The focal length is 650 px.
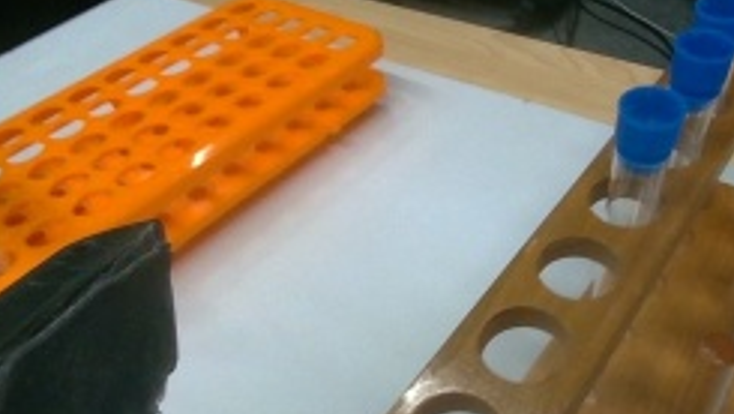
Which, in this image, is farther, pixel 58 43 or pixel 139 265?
pixel 58 43

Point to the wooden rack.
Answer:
[627,346]

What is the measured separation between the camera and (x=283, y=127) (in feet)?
1.181

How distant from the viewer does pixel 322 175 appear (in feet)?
1.179

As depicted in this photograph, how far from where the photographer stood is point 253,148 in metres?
0.351

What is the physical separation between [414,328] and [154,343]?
199mm

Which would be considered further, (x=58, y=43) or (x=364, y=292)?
(x=58, y=43)

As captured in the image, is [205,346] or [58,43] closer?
[205,346]

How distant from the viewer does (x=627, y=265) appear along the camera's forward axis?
171 millimetres

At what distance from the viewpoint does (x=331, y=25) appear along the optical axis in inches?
15.11

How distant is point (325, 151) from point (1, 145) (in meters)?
0.167

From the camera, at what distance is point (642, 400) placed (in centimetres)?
21.5

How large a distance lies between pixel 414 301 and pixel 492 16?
1485 mm

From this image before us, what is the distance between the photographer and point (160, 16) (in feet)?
1.801

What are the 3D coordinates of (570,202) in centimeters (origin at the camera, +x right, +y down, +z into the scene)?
(6.1, -0.1, 19.1)

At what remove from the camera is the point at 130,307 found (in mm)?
78

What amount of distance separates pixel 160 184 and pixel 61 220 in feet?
0.141

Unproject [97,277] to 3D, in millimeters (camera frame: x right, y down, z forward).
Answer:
(-29, 8, 74)
